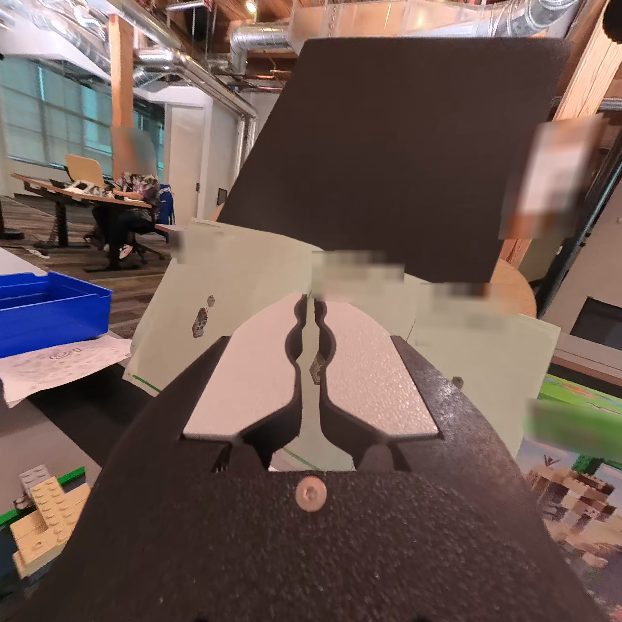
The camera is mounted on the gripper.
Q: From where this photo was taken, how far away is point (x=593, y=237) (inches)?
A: 169.5 inches
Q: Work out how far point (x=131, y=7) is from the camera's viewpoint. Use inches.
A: 111.0 inches
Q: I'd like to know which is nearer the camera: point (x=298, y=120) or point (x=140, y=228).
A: Point (x=298, y=120)
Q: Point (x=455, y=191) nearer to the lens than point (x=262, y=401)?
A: No
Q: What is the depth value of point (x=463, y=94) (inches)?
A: 10.0 inches
